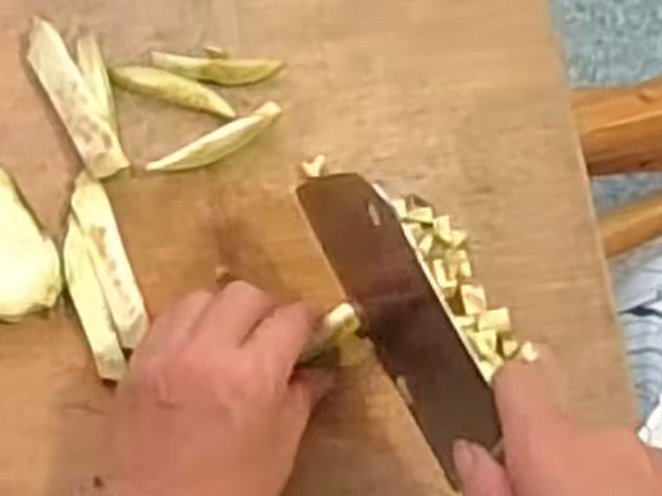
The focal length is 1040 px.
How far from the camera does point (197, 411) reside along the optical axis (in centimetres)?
38.2

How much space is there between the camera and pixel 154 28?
0.497 meters

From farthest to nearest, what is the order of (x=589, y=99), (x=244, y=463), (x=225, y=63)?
1. (x=589, y=99)
2. (x=225, y=63)
3. (x=244, y=463)

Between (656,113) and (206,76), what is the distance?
230mm

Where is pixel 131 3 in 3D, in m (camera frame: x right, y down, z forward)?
(-0.096, -0.118, 0.500)

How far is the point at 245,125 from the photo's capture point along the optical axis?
481mm

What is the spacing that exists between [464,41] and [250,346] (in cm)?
20.8

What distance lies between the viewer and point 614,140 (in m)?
0.549

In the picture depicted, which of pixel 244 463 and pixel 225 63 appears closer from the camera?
pixel 244 463

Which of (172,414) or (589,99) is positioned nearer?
(172,414)

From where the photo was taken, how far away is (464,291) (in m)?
0.475

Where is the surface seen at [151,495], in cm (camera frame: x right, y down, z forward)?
(-6.7, 9.2, 37.8)

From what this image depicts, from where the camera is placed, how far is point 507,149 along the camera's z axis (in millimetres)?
504

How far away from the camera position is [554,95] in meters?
0.513

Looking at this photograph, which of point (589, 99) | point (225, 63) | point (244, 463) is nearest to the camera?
point (244, 463)

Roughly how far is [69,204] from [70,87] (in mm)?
54

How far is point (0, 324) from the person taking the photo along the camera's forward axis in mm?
446

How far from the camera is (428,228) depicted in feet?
1.581

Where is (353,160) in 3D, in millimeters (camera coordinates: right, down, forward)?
(10, -41, 494)

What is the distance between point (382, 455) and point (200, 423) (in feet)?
0.358

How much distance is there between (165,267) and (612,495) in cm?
22.0

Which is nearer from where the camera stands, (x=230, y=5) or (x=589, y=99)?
(x=230, y=5)

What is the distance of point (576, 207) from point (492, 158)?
45mm
